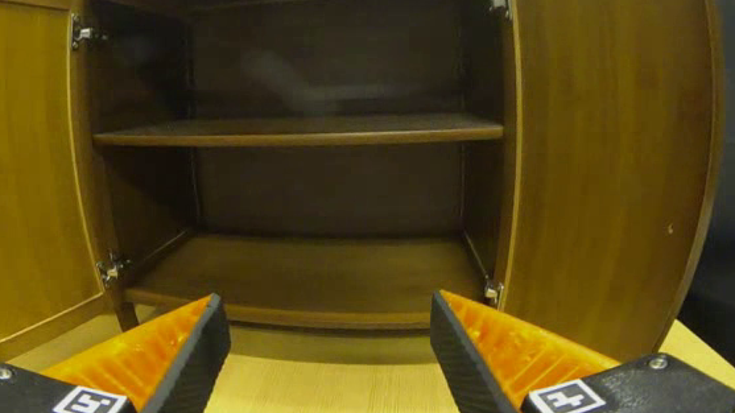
<question>Depth estimate for the spot at pixel [100, 380], please.</question>
<answer>Somewhere near 9.1cm.</answer>
<question>Give the depth of the spot at pixel [41, 269] relative to the camera.</question>
<answer>Estimated at 41.1cm.</answer>
<question>delta depth the spot at pixel [349, 400] vs the spot at pixel [549, 256]?</question>
<answer>Something like 13.4cm.</answer>
